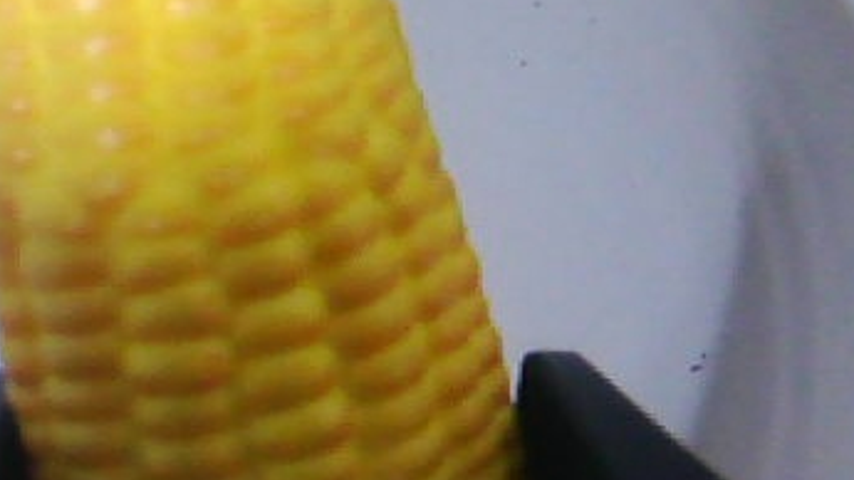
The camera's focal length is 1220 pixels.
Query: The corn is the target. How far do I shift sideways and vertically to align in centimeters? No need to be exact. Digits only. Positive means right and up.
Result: -1, 3
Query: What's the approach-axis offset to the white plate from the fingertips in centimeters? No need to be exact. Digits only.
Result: 5
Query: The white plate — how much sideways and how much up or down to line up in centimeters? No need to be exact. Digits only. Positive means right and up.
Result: 6, 1
